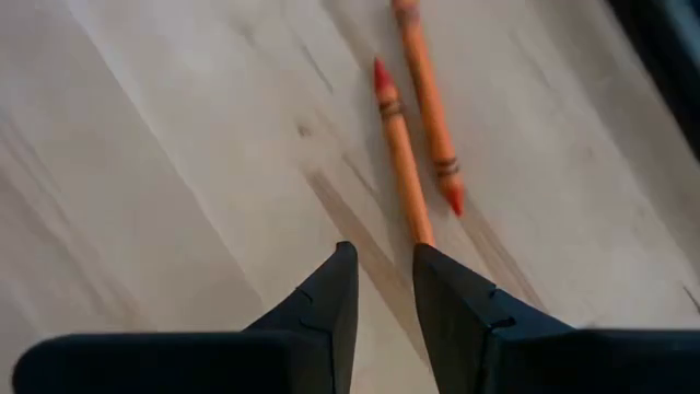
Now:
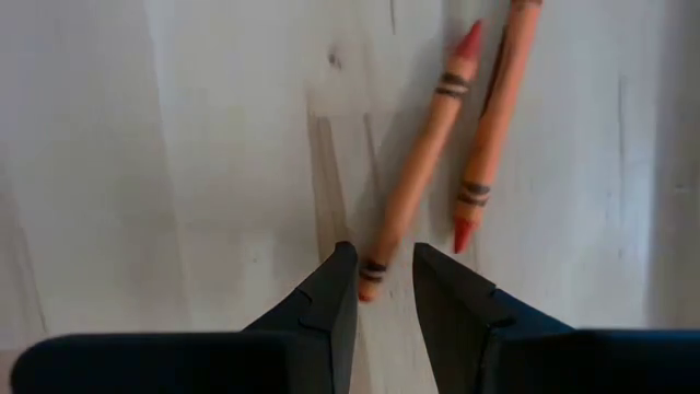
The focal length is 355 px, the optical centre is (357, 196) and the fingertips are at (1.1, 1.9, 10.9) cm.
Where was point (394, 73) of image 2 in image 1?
[347, 119]
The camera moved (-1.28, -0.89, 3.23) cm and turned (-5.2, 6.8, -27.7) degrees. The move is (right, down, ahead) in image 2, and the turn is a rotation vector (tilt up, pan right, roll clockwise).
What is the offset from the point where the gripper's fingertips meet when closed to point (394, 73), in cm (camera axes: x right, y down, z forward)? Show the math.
Match in image 1: (347, 119)
Lens distortion: small
Without the rotation = (347, 119) rotated by (5.2, -6.8, 27.7) degrees = (351, 80)
Disparity in x = 351 - 394 = -43 px
Pixels from centre = 351 - 357 = -6 px
Depth = (focal length * move right - pixels from centre * move ahead) / disparity = (355 * (-1.28) - (-6) * 3.23) / (-43) = (-454.4 - (-19.38)) / (-43) = -435.02 / (-43) = 10.1 cm
Right of the camera = (x - centre x) * depth / focal length = (394 - 357) * 10.1 / 355 = 1.1 cm
Down from the camera = (y - centre y) * depth / focal length = (73 - 196) * 10.1 / 355 = -3.5 cm
From the fingertips = (right, down, depth) - fingertips = (1.1, -3.5, 10.1) - (1.1, 1.9, 10.9) = (0.0, -5.4, -0.8) cm
Between the fingers? no
